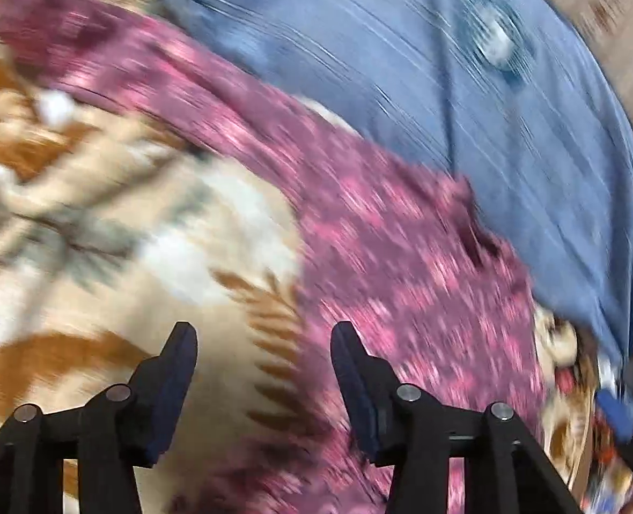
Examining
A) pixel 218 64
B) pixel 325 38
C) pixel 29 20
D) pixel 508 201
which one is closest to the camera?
pixel 29 20

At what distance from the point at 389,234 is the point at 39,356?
36.2cm

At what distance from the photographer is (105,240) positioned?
20.3 cm

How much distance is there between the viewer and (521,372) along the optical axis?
0.396 meters

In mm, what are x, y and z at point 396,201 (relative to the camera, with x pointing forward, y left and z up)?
(425, -106, 71)

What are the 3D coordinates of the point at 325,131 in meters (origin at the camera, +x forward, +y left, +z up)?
(0.404, -0.015, 0.161)

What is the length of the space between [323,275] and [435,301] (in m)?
0.157

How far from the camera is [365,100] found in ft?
1.374

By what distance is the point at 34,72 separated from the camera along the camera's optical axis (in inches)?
6.40

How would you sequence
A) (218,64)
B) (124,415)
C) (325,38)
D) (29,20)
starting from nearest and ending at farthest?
(124,415) → (29,20) → (218,64) → (325,38)

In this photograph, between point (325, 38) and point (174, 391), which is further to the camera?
point (325, 38)

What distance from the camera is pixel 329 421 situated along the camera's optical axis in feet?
0.746

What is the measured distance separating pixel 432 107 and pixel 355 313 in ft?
1.048

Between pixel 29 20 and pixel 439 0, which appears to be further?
pixel 439 0

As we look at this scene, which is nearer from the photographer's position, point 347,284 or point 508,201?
point 347,284

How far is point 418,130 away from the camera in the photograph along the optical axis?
17.02 inches

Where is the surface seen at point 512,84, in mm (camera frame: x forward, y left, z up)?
(386, -308, 250)

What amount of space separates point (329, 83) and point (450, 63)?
0.183m

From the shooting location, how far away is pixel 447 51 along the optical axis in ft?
1.241

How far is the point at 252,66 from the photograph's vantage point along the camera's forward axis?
1.301 ft

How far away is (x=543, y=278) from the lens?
0.509m

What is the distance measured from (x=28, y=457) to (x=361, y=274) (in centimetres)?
29.8

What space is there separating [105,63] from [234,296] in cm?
24.2
